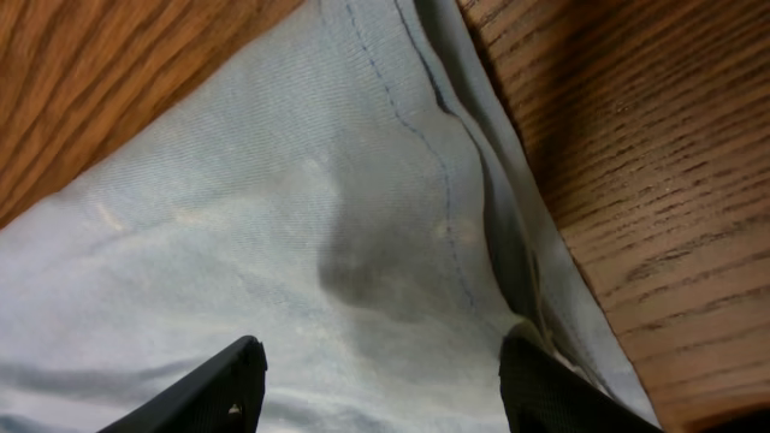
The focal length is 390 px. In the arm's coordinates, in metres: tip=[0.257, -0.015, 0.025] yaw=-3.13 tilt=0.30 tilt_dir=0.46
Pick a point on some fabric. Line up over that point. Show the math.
Fabric: pixel (286, 220)
Where the gripper would land: (409, 273)
Offset right in the picture ≈ -0.041 m
Offset up in the picture ≈ 0.011 m
Picture right, in the arm's axes = (cos(yaw), sin(yaw)) = (cos(-3.13), sin(-3.13)) = (-1.000, -0.012)
Picture up, in the arm's axes = (-sin(yaw), cos(yaw)) = (0.012, -1.000)
Move = offset right × picture right + offset up × picture up = -0.041 × (-1.000, -0.012) + 0.011 × (0.012, -1.000) = (0.041, -0.011) m
New position = tip + move = (0.257, -0.015) + (0.041, -0.011) = (0.298, -0.026) m
Length of the move = √(0.041² + (-0.011)²) = 0.042 m
Lined up before moving (within 0.02 m)? 0.042 ≥ 0.02, so no
